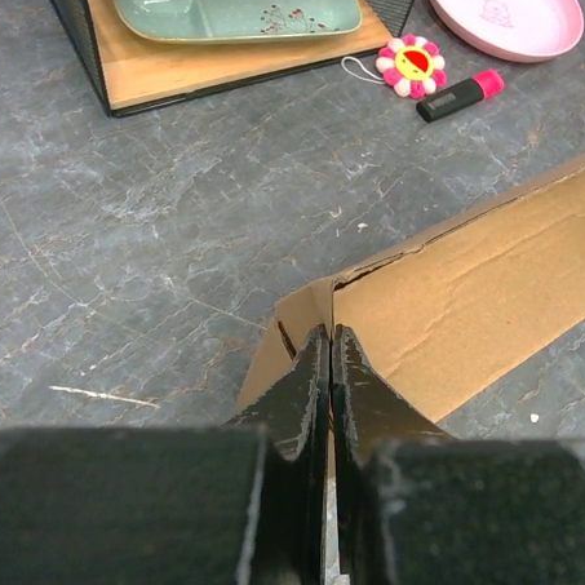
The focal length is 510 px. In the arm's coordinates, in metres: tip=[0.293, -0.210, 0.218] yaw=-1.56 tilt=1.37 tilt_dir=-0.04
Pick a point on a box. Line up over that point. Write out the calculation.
Box: pixel (479, 291)
Where the gripper would land: (264, 450)
Offset right in the picture ≈ 0.073 m
Offset up in the picture ≈ 0.043 m
Picture right, in the arm's axes = (cos(yaw), sin(yaw)) = (cos(-1.56), sin(-1.56)) = (0.011, -1.000)
Picture up, in the arm's axes = (-sin(yaw), cos(yaw)) = (1.000, 0.011)
Move = offset right * picture right + offset up * picture up = 0.073 * (0.011, -1.000) + 0.043 * (1.000, 0.011) = (0.044, -0.073) m
Target = tip + move = (0.293, -0.210) + (0.044, -0.073) = (0.337, -0.283) m
Distance to move = sqrt(0.044^2 + (-0.073)^2) = 0.085 m
Lined up before moving (within 0.02 m)? 0.085 >= 0.02, so no
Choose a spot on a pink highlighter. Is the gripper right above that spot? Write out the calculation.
Pink highlighter: pixel (482, 87)
Where the gripper would land: (264, 450)
Offset right in the picture ≈ 0.194 m
Offset up in the picture ≈ 0.355 m
Picture right, in the arm's axes = (cos(yaw), sin(yaw)) = (cos(-1.56), sin(-1.56)) = (0.011, -1.000)
Picture up, in the arm's axes = (-sin(yaw), cos(yaw)) = (1.000, 0.011)
Move = offset right * picture right + offset up * picture up = 0.194 * (0.011, -1.000) + 0.355 * (1.000, 0.011) = (0.357, -0.190) m
Target = tip + move = (0.293, -0.210) + (0.357, -0.190) = (0.650, -0.400) m
Distance to move = sqrt(0.357^2 + (-0.190)^2) = 0.404 m
Lined up (within 0.02 m)? 0.404 >= 0.02, so no
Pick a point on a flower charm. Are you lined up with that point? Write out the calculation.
Flower charm: pixel (411, 62)
Where the gripper would land: (264, 450)
Offset right in the picture ≈ 0.117 m
Offset up in the picture ≈ 0.368 m
Picture right, in the arm's axes = (cos(yaw), sin(yaw)) = (cos(-1.56), sin(-1.56)) = (0.011, -1.000)
Picture up, in the arm's axes = (-sin(yaw), cos(yaw)) = (1.000, 0.011)
Move = offset right * picture right + offset up * picture up = 0.117 * (0.011, -1.000) + 0.368 * (1.000, 0.011) = (0.369, -0.113) m
Target = tip + move = (0.293, -0.210) + (0.369, -0.113) = (0.662, -0.323) m
Distance to move = sqrt(0.369^2 + (-0.113)^2) = 0.386 m
Lined up (within 0.02 m)? 0.386 >= 0.02, so no
